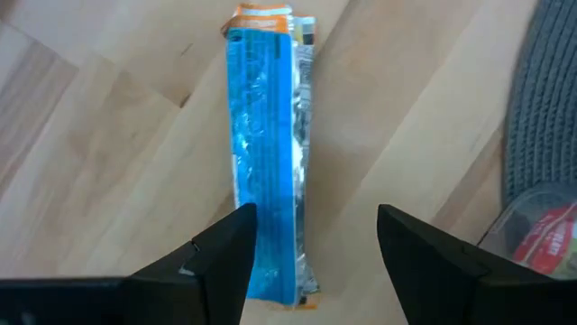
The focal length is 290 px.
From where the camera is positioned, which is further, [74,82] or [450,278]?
[74,82]

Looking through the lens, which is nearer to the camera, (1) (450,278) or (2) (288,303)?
(1) (450,278)

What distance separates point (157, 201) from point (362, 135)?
10.0 cm

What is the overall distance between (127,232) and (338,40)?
129 mm

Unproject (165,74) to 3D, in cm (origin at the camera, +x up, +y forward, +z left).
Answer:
(3.9, 12.5, 5.4)

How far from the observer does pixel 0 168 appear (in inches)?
4.85

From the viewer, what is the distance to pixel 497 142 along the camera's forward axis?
14.6 centimetres

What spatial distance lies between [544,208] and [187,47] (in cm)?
17.9

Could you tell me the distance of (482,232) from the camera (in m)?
0.152

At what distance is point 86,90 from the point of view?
0.401 ft

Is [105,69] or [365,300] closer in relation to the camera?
[105,69]

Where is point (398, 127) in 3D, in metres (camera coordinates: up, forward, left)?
(0.018, 0.139, -0.052)

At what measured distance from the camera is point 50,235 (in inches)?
5.09

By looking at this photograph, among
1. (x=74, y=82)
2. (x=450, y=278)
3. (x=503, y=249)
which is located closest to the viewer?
(x=450, y=278)

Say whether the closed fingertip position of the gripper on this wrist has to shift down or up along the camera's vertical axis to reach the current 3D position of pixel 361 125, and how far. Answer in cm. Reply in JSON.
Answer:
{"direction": "up", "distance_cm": 3.8}

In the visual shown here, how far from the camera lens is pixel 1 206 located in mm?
125

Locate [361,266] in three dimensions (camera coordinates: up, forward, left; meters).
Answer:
(-0.051, 0.148, -0.035)

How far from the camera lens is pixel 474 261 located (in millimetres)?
64

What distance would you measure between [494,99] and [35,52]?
20.6 cm

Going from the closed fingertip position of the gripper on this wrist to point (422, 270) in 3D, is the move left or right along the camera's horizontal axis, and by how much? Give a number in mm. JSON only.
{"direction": "right", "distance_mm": 24}

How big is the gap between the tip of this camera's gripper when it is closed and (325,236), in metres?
0.038

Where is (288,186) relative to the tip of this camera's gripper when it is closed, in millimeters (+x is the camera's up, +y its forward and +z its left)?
(11, 5, 11)

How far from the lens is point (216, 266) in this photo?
0.215 feet

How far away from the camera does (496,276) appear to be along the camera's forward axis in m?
0.057

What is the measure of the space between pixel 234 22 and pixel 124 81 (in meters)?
0.054

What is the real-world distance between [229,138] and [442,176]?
0.106 meters

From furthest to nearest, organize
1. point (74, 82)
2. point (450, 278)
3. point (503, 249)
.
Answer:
point (503, 249) → point (74, 82) → point (450, 278)
